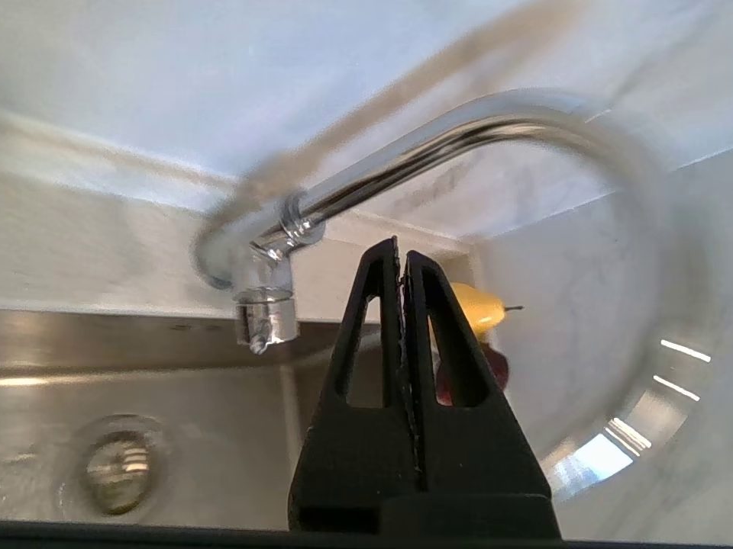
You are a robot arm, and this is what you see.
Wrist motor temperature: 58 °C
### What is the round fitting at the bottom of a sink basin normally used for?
It lets water drain out of the sink.

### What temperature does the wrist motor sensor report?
58 °C

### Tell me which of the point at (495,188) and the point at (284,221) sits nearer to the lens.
The point at (284,221)

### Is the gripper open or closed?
Closed

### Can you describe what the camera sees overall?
A black gripper reaches over a metal sink with a round drain, with a shiny curved faucet across the view. Behind the gripper are a yellow object with a dark stem and a dark red object. The surrounding walls are pale with faint marbling.

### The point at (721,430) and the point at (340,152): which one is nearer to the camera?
The point at (340,152)

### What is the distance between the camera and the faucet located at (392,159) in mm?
315 millimetres

